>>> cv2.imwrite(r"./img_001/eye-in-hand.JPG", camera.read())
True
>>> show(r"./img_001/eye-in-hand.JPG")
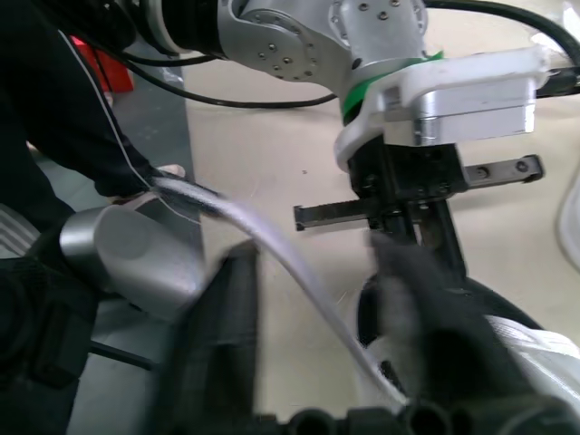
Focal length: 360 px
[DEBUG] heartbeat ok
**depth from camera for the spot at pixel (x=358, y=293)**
19 cm

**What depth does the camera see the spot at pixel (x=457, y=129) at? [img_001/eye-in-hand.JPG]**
10 cm

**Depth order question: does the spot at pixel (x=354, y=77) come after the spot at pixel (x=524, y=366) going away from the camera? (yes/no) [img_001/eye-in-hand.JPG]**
yes

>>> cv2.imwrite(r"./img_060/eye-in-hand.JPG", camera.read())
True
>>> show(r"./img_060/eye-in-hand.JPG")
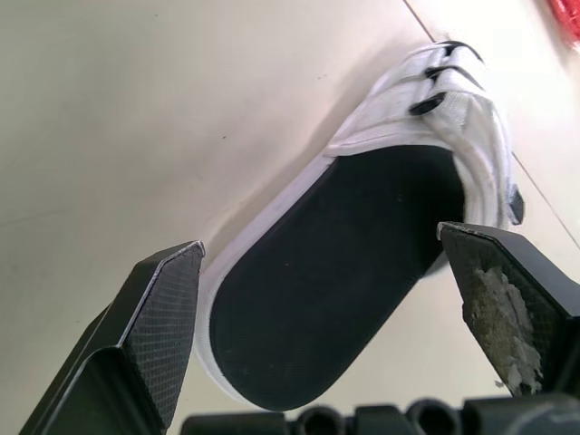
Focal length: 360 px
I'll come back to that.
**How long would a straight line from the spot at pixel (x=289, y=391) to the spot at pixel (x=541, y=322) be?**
12 cm

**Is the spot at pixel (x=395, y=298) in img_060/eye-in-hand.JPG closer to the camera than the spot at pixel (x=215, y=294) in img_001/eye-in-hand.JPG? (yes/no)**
no

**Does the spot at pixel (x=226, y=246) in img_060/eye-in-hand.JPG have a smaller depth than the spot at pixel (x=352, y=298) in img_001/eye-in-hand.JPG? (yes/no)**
yes

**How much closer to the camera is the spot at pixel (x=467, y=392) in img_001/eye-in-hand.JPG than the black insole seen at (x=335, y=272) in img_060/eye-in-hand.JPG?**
9 cm

